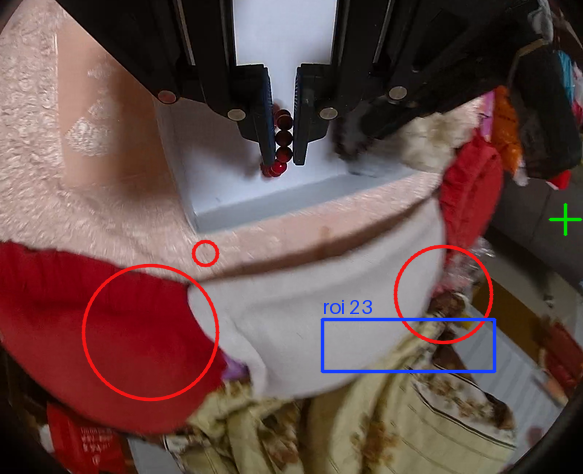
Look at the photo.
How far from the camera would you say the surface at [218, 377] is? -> about 10.8 inches
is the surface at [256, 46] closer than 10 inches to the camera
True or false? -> true
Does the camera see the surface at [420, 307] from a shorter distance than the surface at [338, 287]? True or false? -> false
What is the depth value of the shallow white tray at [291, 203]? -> about 7.7 inches
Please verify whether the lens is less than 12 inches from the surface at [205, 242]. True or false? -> true
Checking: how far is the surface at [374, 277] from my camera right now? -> about 9.0 inches
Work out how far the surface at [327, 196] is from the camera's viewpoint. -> about 8.1 inches
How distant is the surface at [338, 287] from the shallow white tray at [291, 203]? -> about 3.8 inches
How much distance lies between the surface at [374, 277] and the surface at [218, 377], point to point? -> about 11.2 inches
